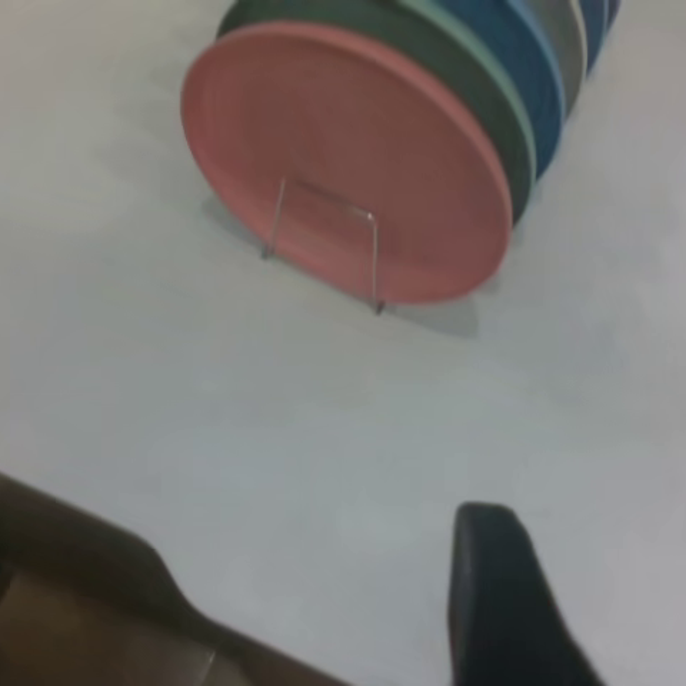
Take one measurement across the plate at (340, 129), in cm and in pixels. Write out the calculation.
Physical size ≈ 19.4 cm
Edges: (191, 67), (505, 250)
Size in the image = sqrt((505 - 191)^2 + (250 - 67)^2) = 363 px
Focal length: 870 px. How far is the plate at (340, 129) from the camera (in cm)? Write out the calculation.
Depth = focal length * physical size / size in the image = 870 * 19.4 / 363 = 46.5 cm
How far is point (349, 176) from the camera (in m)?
0.500
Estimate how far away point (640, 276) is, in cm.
56.8
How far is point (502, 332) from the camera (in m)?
0.554
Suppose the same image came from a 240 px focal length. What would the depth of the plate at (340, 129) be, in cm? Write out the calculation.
Depth = focal length * physical size / size in the image = 240 * 19.4 / 363 = 12.8 cm
